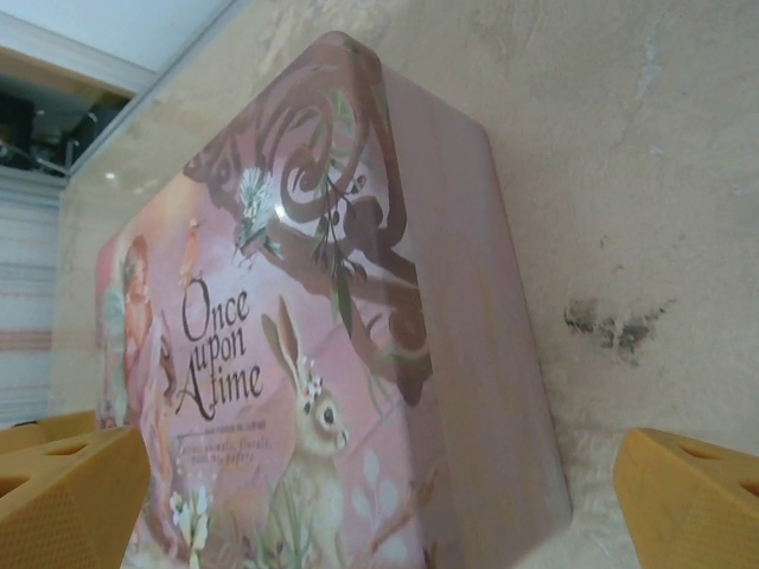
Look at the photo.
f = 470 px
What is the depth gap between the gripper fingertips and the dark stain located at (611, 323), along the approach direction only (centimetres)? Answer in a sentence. In the pointing direction, the distance still to close between the jaws and the dark stain located at (611, 323) is 7.2 centimetres.
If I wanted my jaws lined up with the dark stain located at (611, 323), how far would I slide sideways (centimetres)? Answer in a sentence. The left/right gap between the gripper fingers and the dark stain located at (611, 323) measures 8.1 centimetres to the right.
